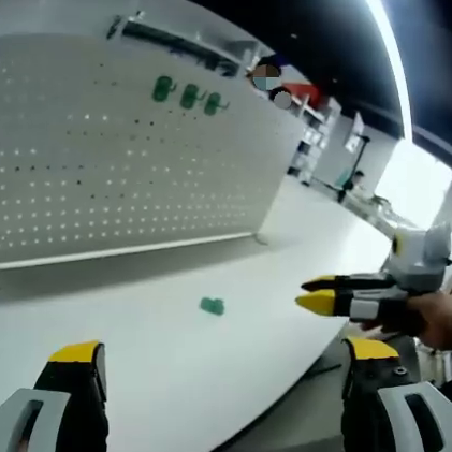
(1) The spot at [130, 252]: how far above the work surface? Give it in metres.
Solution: 0.000 meters
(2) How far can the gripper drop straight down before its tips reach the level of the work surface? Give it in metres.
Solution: 0.197 meters
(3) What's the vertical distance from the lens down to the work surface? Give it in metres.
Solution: 0.298 meters
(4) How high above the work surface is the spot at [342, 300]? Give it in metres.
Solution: 0.179 meters
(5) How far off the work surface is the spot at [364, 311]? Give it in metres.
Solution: 0.187 meters
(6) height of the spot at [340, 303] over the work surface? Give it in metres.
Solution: 0.175 meters
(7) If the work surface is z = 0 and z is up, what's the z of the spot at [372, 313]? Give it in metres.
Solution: 0.190 meters
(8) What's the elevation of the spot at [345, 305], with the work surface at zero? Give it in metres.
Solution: 0.176 meters
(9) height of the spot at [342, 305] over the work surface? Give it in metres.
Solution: 0.174 meters
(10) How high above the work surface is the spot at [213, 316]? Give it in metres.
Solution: 0.000 meters
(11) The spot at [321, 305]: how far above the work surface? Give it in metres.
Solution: 0.159 meters
